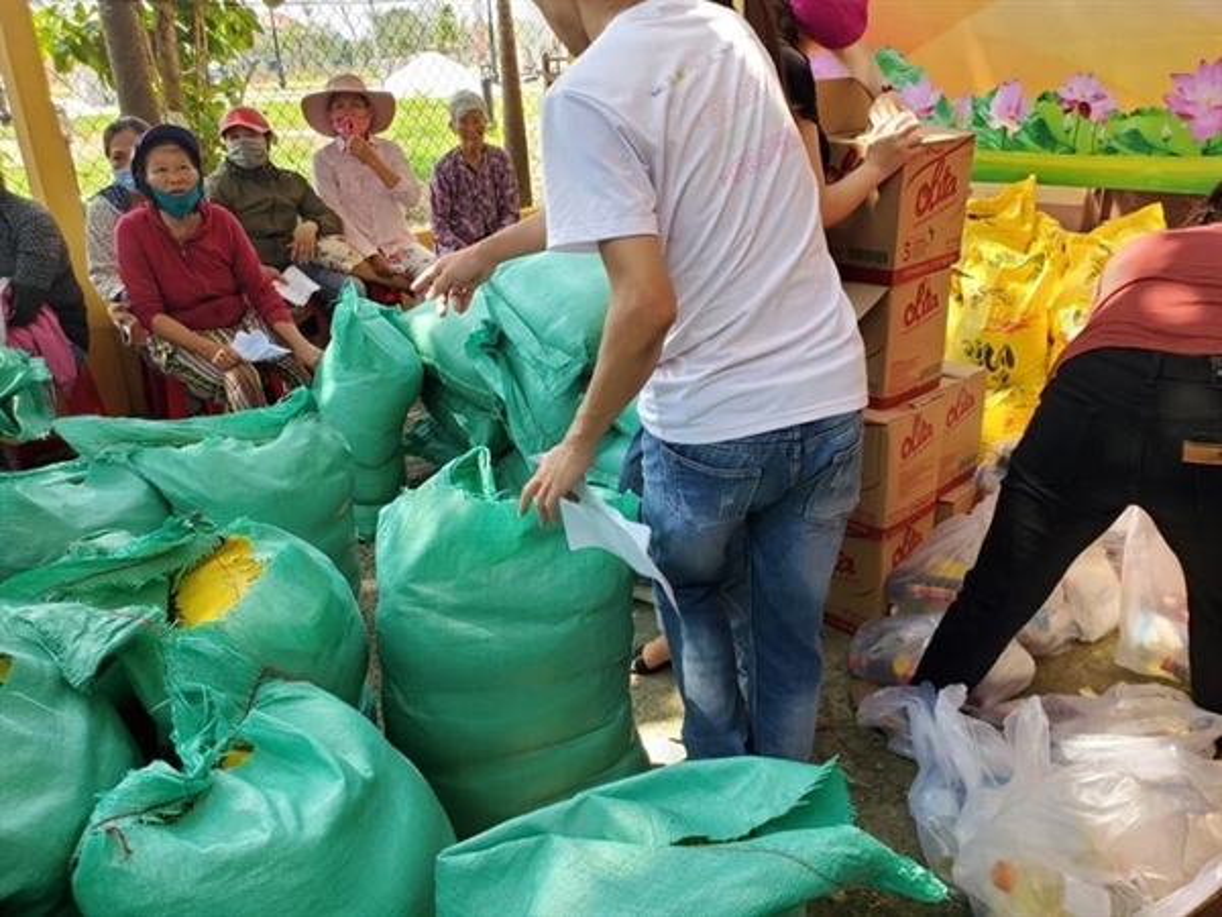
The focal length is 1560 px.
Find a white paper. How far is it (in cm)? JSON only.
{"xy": [609, 534], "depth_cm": 259.6}
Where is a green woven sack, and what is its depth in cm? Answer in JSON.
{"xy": [500, 649], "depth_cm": 279.6}
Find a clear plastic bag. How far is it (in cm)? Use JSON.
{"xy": [907, 649], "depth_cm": 355.1}
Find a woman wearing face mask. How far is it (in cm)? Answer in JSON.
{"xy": [200, 280], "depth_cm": 473.0}
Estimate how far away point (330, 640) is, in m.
2.765
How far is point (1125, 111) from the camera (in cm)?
526.4
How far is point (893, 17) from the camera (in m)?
5.695
